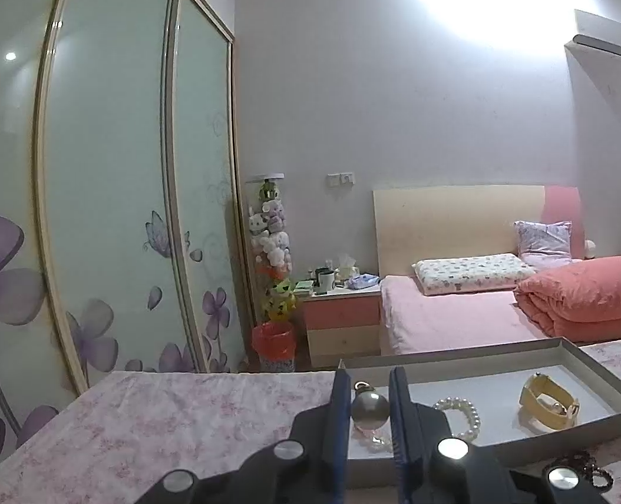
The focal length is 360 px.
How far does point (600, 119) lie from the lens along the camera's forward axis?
1.975m

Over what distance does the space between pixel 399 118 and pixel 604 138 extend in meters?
1.634

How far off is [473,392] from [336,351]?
1756 mm

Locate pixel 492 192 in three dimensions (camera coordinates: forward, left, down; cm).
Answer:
(211.6, -116.0, -41.0)

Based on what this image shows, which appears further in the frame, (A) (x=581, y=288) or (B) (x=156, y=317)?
(B) (x=156, y=317)

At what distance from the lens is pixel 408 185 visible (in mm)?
2252

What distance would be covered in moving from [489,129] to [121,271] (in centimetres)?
227.1

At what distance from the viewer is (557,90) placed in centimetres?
201.1

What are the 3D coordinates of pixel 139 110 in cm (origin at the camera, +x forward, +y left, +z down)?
(130.3, 72.1, -59.0)

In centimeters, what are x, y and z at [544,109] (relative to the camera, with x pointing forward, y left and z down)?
(204.8, -159.6, -107.9)

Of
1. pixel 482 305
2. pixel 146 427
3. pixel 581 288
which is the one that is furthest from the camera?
pixel 482 305

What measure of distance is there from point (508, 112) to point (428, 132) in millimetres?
613

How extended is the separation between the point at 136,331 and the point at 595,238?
2.901m

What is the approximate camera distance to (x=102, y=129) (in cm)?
107.2

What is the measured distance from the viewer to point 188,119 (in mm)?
1717

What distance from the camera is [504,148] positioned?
212.9 cm

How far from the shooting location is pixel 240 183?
7.819 ft

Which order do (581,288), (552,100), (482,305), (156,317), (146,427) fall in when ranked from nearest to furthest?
(146,427)
(581,288)
(156,317)
(482,305)
(552,100)

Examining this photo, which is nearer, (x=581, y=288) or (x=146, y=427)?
(x=146, y=427)

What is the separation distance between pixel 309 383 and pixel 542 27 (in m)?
2.990

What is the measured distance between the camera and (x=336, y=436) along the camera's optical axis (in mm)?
81

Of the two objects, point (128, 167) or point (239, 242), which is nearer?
point (128, 167)

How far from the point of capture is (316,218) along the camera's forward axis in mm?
2355
